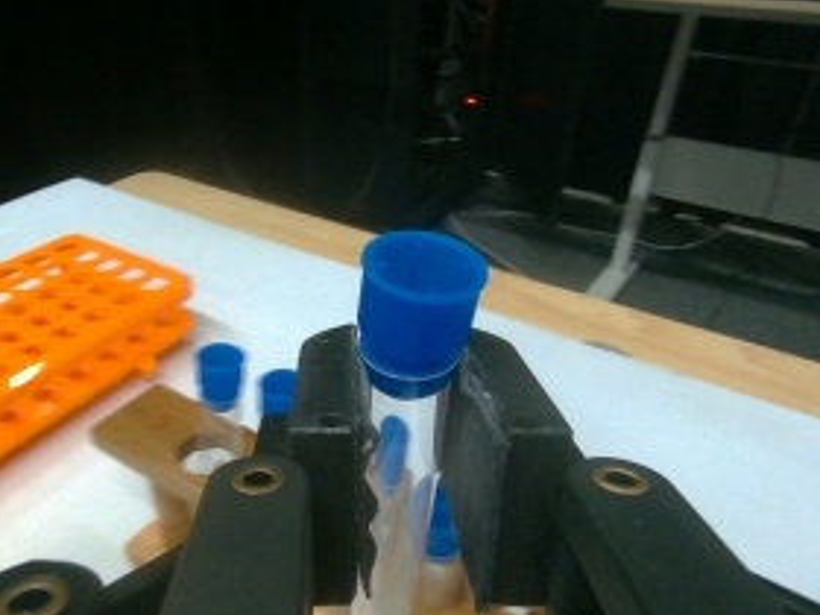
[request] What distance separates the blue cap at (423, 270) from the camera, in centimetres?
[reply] roughly 7.3 cm
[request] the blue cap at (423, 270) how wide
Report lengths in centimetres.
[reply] roughly 1.3 cm
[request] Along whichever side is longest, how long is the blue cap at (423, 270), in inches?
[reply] roughly 0.7 in
